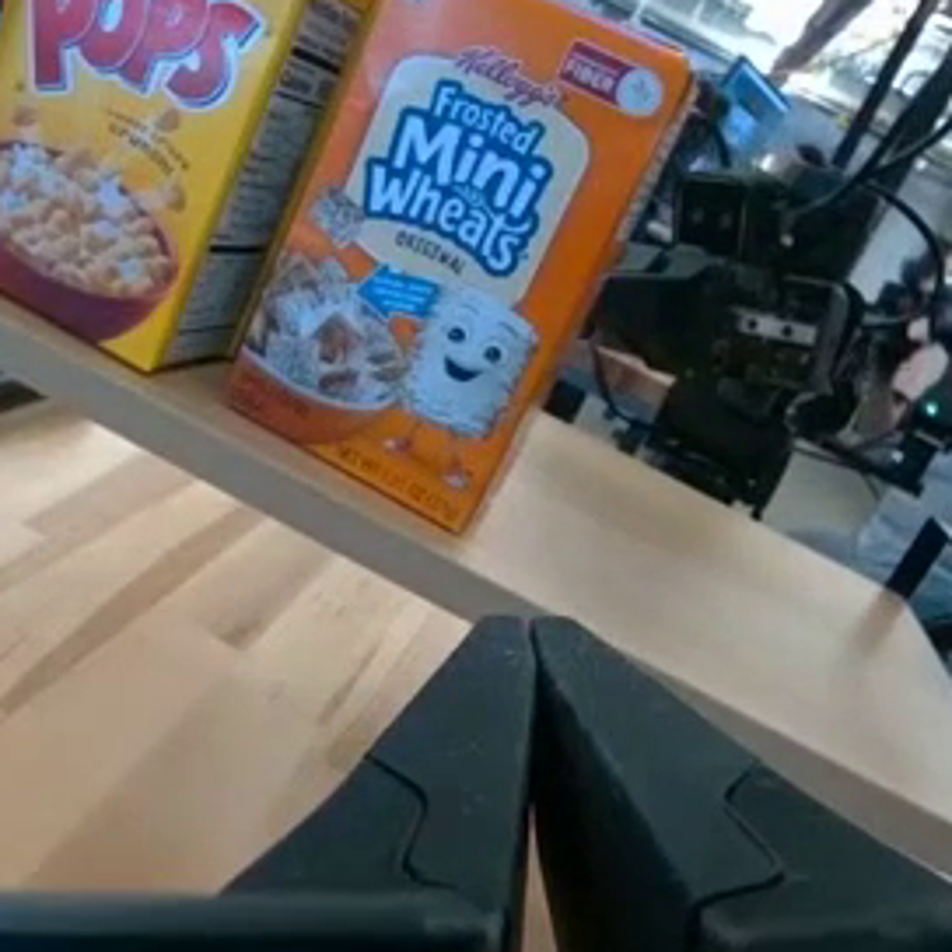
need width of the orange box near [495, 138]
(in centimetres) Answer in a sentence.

The true width of the orange box near [495, 138] is 7.4 cm.

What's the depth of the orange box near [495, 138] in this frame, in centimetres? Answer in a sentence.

The depth of the orange box near [495, 138] is 25.7 cm.

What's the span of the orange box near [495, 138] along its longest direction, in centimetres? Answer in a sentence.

The true length of the orange box near [495, 138], not its pixel size, is 11.8 cm.

